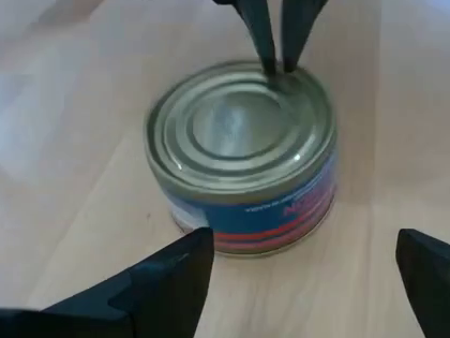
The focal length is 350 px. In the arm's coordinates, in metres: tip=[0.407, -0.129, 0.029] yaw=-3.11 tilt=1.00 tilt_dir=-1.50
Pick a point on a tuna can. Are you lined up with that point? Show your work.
Tuna can: pixel (241, 133)
Spot straight below the gripper: (294, 289)
Gap right in the image: about -0.019 m
Gap up in the image: about 0.045 m
Image right, in the arm's axes = (cos(yaw), sin(yaw)) = (cos(-3.11), sin(-3.11)) = (-1.000, -0.032)
Image up, in the arm's axes = (-sin(yaw), cos(yaw)) = (0.032, -1.000)
Move = gap right * image right + gap up * image up = -0.019 * (-1.000, -0.032) + 0.045 * (0.032, -1.000) = (0.020, -0.044) m
New position = tip + move = (0.407, -0.129) + (0.020, -0.044) = (0.427, -0.173) m
Length of the move = sqrt(0.020^2 + (-0.044)^2) = 0.048 m
Lined up (within 0.02 m)? 0.048 >= 0.02, so no
